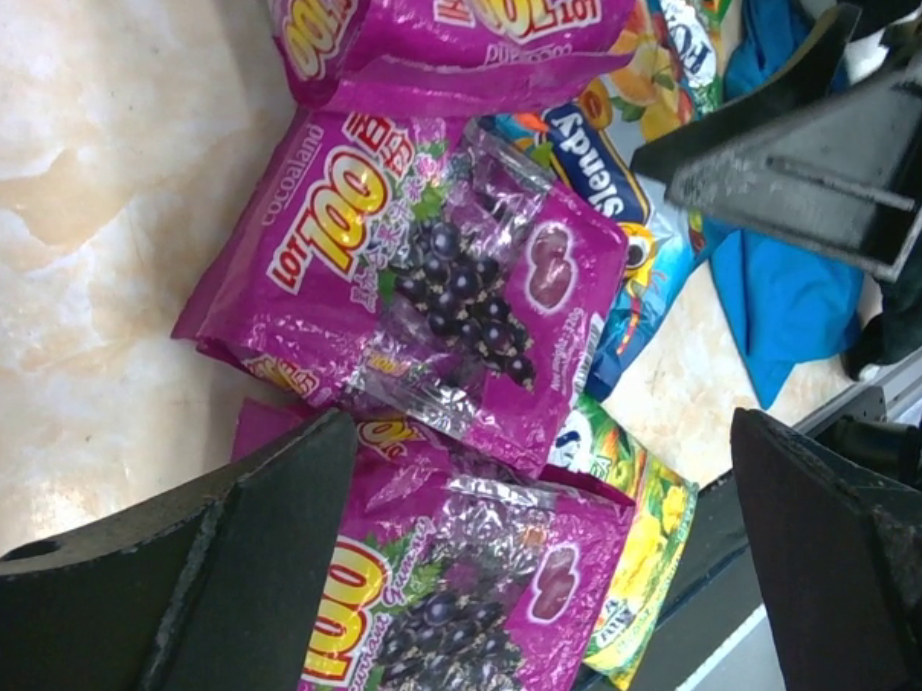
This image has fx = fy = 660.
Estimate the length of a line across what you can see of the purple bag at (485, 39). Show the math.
Physical size ≈ 12.6 cm
Edges: (275, 39), (617, 39)
Apparent size = 617 - 275 = 342 px
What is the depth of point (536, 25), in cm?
23.6
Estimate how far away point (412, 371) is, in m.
0.244
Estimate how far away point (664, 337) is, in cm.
44.4
